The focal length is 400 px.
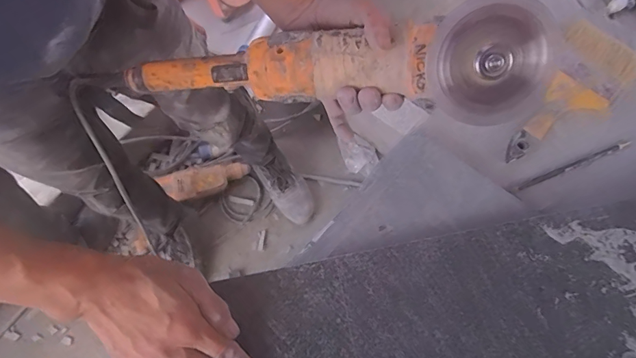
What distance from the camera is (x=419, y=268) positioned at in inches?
16.32

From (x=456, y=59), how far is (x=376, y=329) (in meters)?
0.263

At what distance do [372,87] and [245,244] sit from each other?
97.4 cm

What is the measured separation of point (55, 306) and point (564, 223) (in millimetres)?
495

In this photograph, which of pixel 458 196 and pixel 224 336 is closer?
pixel 224 336

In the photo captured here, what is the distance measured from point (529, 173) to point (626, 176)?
10.7 cm

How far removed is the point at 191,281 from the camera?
14.30 inches

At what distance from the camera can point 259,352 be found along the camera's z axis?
39.0 cm

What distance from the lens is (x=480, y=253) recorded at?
1.382 feet

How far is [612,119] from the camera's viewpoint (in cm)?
50.4

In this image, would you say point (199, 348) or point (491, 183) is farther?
point (491, 183)

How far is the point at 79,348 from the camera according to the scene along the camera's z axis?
116.4 cm

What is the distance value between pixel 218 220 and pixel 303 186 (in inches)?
11.43

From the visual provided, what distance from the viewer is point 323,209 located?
4.233 feet

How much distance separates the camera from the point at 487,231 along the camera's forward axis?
0.428m

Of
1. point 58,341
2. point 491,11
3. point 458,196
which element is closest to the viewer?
point 491,11

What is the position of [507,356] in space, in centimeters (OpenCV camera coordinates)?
(18.3, 17.1, 38.2)

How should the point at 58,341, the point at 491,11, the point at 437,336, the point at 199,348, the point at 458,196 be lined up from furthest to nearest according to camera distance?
1. the point at 58,341
2. the point at 458,196
3. the point at 437,336
4. the point at 199,348
5. the point at 491,11

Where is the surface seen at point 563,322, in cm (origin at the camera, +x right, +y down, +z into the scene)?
(24.1, 14.1, 39.0)

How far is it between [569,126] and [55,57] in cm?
56.7

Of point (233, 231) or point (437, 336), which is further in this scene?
point (233, 231)

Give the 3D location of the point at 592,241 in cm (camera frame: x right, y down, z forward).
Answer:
(28.9, 6.6, 41.7)

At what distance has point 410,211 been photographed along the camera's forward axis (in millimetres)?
459
